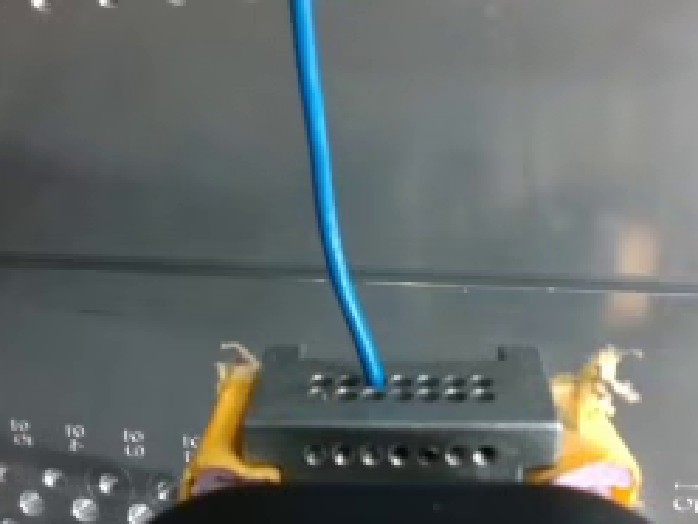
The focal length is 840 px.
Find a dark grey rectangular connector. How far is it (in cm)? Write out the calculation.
Pixel: (460, 421)
Endpoints: (249, 414), (555, 414)
Size in pixels = 555 - 249 = 306 px
Physical size: about 4.3 cm
Distance = focal length * physical size / size in pixels = 840 * 4.3 / 306 = 11.8 cm
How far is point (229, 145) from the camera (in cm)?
22.2
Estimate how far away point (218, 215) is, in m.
0.229
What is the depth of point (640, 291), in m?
0.205
